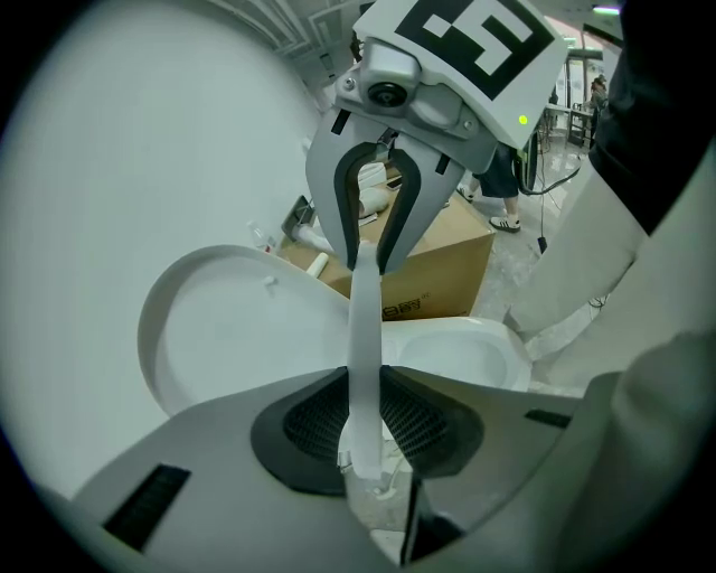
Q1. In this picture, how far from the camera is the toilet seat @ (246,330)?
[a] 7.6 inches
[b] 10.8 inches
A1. [b] 10.8 inches

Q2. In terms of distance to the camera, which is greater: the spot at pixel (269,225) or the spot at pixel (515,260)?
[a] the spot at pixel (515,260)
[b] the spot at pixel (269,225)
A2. [a] the spot at pixel (515,260)

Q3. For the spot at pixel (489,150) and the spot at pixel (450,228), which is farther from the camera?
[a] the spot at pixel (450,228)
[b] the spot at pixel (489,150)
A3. [a] the spot at pixel (450,228)

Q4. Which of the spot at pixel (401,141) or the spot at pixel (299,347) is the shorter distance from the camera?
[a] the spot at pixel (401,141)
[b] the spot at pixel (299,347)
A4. [a] the spot at pixel (401,141)

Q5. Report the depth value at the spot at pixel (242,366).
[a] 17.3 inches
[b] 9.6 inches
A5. [b] 9.6 inches

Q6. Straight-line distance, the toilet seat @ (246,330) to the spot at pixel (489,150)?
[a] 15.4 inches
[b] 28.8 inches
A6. [a] 15.4 inches

